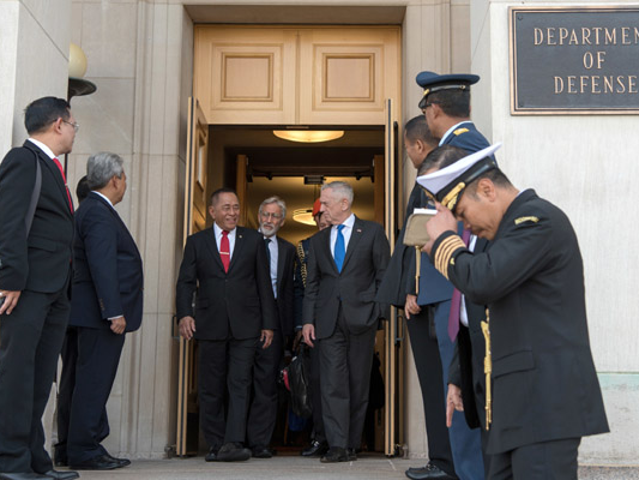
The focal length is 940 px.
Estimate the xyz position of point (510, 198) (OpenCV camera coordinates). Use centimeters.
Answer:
(63, -14, 309)

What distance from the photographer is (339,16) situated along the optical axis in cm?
779

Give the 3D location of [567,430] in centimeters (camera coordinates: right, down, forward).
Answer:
(75, 57, 282)

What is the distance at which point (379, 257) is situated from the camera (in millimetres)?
6910

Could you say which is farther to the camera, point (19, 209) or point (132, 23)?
point (132, 23)

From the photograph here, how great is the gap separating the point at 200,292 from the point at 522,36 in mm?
3208

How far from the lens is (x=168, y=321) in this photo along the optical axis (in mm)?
7367

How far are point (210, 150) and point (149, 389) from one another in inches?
178

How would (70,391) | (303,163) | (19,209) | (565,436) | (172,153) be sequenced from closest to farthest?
(565,436)
(19,209)
(70,391)
(172,153)
(303,163)

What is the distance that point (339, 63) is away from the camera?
26.2 feet

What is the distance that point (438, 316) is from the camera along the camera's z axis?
4.76m

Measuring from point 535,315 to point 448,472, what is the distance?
2.52 metres

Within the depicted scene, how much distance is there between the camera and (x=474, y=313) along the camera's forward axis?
3.58 metres

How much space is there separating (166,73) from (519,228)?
16.9 ft

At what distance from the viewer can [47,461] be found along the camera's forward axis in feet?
15.9

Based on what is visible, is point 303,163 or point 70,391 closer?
point 70,391

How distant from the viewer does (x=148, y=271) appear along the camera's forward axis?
737cm

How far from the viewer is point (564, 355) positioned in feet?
9.40

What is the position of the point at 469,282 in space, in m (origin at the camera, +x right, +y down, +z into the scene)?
(0.46, 0.13, 2.91)

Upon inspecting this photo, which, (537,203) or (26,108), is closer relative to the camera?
(537,203)

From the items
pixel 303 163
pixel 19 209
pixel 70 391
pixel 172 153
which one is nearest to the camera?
pixel 19 209

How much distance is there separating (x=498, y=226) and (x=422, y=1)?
4.88 m

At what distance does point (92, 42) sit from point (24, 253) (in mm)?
3481
